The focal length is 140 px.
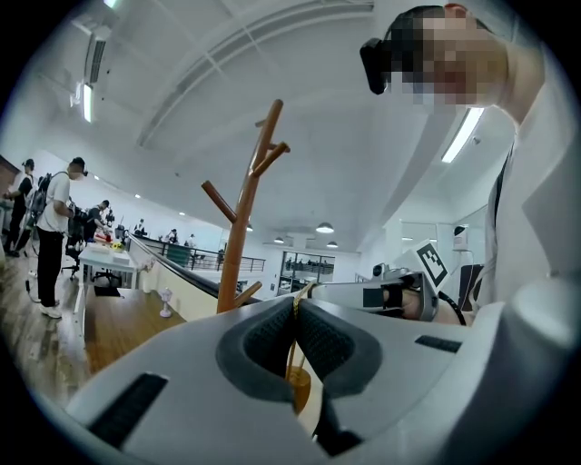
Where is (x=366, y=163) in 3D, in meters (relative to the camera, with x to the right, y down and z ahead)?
(1.707, -1.530, 2.731)

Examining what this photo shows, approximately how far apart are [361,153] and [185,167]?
4793 millimetres

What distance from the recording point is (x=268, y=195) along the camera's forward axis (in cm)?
467.9

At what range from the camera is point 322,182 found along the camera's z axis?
3633mm

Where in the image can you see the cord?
(295,305)

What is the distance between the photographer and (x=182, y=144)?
2679mm

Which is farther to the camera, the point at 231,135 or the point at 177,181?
the point at 177,181

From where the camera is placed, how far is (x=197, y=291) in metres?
0.673

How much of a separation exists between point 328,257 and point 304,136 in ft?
19.671

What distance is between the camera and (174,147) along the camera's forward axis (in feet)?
8.984

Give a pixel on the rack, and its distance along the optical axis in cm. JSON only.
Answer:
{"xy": [241, 228], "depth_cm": 25.7}

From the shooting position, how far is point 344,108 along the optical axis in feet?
5.562

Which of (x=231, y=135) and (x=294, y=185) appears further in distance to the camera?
(x=294, y=185)

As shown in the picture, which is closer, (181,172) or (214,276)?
(181,172)

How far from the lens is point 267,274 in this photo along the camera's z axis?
24.664ft

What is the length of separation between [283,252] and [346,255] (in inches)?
134.06

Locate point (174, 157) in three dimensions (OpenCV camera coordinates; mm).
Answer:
(-3553, -2229, 3122)

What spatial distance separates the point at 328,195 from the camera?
163.50 inches

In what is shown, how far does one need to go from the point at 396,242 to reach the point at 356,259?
442.0 centimetres
